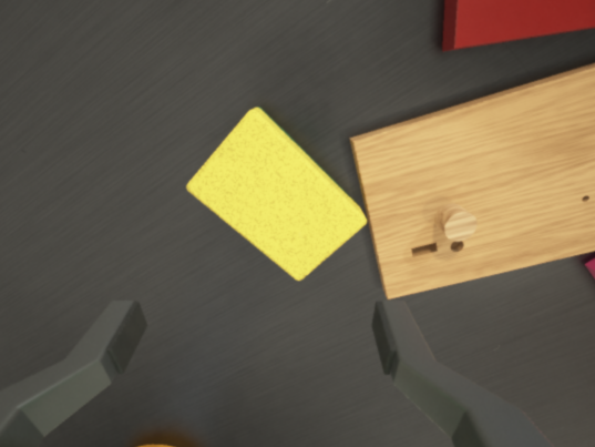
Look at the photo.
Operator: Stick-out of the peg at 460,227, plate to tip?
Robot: 1.6 cm
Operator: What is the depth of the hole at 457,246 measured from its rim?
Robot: 0.7 cm
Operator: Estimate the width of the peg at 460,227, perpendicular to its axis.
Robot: 1.9 cm
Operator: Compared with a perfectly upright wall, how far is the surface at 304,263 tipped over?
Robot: 90°
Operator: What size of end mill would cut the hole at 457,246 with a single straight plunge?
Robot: 0.9 cm
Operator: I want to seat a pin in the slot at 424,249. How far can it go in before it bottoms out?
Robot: 1.1 cm
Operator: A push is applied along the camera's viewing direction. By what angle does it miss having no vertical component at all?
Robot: 67°
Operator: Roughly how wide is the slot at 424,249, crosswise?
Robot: 0.7 cm
